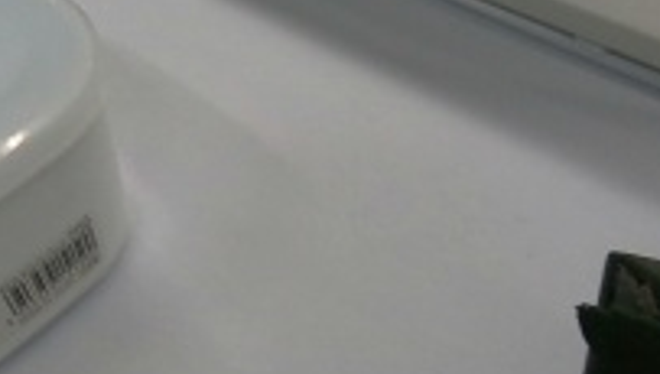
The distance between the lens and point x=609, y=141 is 9 inches.
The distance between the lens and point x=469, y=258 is 8 inches.
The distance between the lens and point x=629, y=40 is 9 inches.
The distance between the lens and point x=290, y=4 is 10 inches.
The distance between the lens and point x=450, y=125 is 9 inches.
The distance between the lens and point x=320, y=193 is 8 inches.
